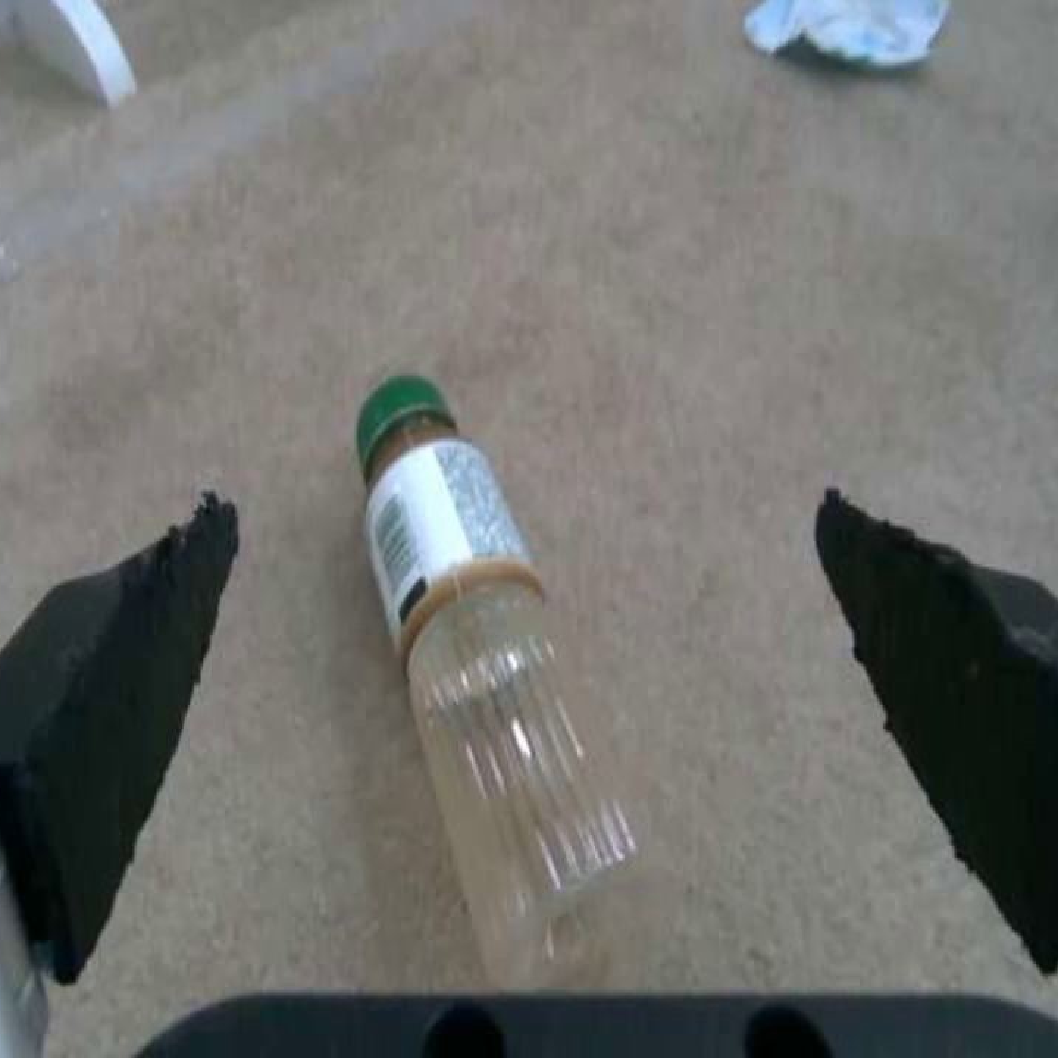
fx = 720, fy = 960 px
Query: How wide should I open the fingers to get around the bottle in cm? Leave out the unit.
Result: 4.6
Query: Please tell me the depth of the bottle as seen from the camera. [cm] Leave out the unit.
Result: 20.3
